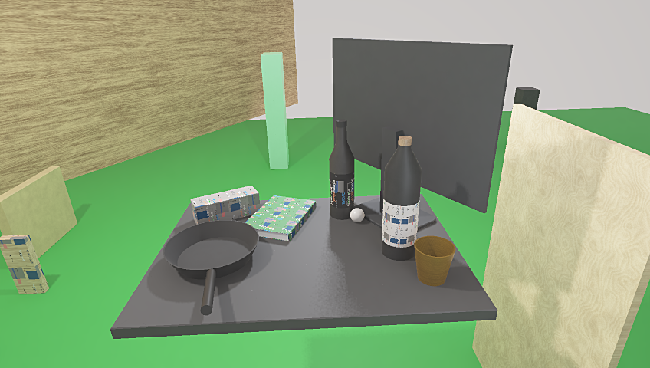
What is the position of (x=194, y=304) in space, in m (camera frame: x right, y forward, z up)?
(-0.286, 0.844, -0.265)

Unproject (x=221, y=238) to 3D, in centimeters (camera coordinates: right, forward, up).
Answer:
(-29.3, 109.3, -15.3)

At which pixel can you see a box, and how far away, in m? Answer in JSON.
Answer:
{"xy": [226, 205], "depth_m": 1.171}

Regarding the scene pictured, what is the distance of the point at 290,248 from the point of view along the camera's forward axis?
1.045 m

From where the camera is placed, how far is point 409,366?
1.571 meters

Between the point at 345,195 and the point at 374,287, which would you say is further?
the point at 345,195

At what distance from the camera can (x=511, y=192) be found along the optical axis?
1.275 meters

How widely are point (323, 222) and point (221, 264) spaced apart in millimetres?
335

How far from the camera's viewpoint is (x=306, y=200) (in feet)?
4.132

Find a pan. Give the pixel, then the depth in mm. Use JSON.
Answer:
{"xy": [211, 252], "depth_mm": 1026}

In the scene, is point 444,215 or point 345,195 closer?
point 345,195

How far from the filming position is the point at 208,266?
968 mm

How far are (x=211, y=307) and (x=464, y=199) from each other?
2.080 feet

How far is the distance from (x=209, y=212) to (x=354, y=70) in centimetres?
61.5

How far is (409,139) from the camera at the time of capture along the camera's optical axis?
0.883 meters

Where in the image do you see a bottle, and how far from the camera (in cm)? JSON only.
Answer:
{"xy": [401, 202], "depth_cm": 91.3}

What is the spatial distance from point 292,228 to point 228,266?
24.1 centimetres

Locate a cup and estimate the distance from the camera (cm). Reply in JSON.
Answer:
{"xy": [432, 265], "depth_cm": 85.1}

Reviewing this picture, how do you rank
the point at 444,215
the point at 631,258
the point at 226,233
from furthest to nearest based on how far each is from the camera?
1. the point at 444,215
2. the point at 226,233
3. the point at 631,258

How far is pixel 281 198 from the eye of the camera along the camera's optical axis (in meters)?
1.280

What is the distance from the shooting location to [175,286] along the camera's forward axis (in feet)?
2.968
